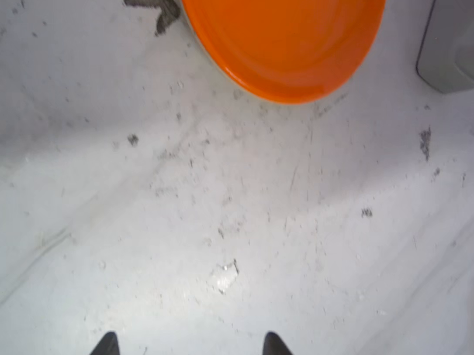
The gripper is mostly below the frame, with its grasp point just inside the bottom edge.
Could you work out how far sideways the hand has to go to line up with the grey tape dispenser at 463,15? right by 0.204 m
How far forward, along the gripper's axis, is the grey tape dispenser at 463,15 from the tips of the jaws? 0.191 m
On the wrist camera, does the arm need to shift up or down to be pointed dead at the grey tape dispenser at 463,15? up
